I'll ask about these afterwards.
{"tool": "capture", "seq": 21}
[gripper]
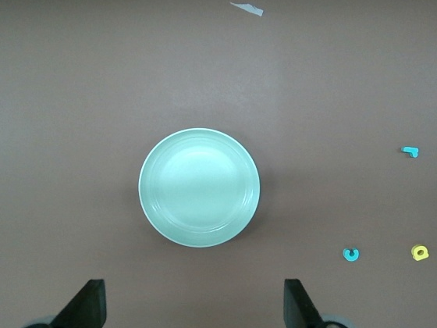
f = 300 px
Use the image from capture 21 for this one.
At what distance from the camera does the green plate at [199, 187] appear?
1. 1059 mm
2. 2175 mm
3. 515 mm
3

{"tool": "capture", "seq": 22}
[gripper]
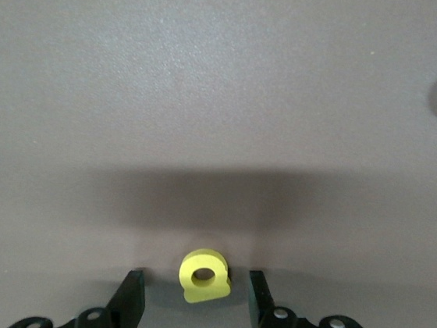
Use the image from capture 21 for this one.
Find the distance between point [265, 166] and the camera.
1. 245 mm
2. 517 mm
2

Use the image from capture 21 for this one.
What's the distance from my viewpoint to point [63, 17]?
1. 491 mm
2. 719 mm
1

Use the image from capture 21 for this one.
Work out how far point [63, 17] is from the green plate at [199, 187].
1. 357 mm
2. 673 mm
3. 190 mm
1

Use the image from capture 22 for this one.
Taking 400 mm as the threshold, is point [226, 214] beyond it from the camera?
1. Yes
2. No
2

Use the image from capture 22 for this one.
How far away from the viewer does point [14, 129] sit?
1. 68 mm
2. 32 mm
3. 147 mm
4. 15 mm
3

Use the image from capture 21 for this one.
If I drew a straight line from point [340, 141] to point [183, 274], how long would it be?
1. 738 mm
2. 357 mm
2

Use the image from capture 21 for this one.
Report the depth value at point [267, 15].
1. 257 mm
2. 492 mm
2

